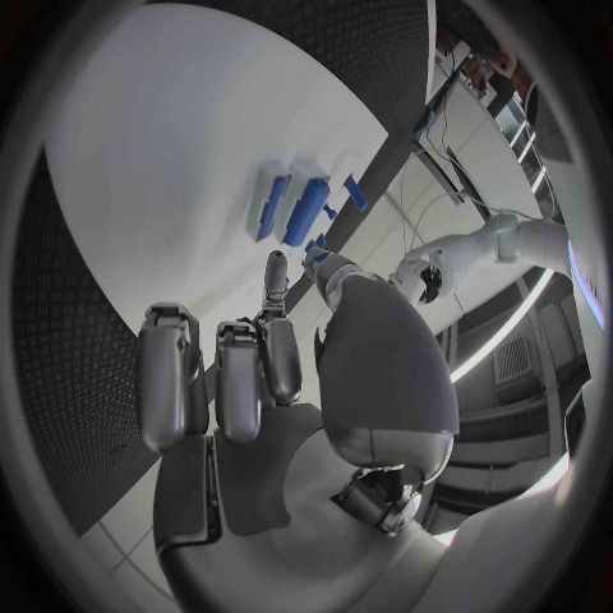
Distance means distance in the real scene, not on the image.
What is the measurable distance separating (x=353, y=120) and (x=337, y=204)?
0.526 ft

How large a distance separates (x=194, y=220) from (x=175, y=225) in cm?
1.3

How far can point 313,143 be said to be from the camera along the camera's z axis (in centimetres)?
12.0

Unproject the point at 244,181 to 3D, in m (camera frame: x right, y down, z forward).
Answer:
(-0.038, -0.064, 0.097)

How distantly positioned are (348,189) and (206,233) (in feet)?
0.669

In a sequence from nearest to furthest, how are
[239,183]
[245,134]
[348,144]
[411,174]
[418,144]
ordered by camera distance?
1. [245,134]
2. [239,183]
3. [348,144]
4. [418,144]
5. [411,174]

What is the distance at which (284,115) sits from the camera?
0.080 m

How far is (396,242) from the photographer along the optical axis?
55.00 inches

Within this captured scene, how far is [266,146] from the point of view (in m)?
0.089

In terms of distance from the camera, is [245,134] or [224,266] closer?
[245,134]

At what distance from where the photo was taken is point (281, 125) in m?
0.085

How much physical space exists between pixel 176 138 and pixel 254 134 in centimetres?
4.5

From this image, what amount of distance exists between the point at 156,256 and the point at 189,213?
2.7cm

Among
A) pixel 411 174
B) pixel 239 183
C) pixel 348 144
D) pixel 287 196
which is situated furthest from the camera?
pixel 411 174

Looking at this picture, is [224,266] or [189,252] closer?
[189,252]

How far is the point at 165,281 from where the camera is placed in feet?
0.301

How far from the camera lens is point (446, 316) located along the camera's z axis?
1.224 meters

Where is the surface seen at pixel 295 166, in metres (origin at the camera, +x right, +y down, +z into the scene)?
(-0.006, -0.089, 0.121)

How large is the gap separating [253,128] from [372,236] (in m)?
1.644

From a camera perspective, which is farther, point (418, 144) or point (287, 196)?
point (418, 144)

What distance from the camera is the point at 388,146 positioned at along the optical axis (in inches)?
12.29

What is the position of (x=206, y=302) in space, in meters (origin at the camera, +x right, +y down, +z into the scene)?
(-0.096, -0.002, 0.156)

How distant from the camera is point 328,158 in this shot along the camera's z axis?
6.09 inches
